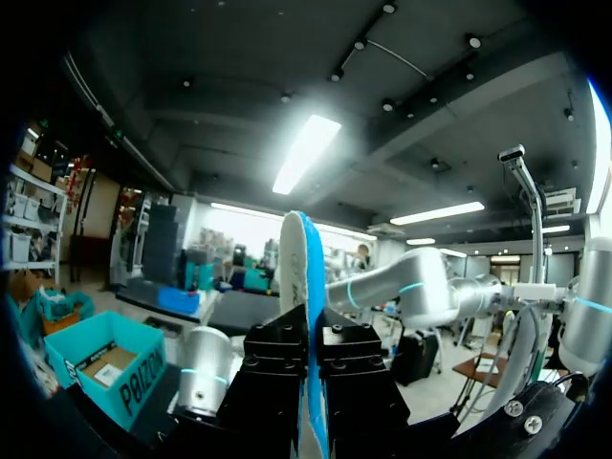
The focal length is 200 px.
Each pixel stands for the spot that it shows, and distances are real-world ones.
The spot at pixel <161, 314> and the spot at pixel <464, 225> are 625 cm apart.
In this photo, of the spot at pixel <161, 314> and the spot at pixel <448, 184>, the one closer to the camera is the spot at pixel <161, 314>.
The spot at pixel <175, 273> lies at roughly 153 cm from the camera.
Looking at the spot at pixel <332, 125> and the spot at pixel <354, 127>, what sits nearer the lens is the spot at pixel <332, 125>.
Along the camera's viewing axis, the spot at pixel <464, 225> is 437 cm out.
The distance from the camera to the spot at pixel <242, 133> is 281 cm.
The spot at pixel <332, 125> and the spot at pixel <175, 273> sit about 200 cm from each other.
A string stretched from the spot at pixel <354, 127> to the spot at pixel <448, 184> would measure 209 cm.
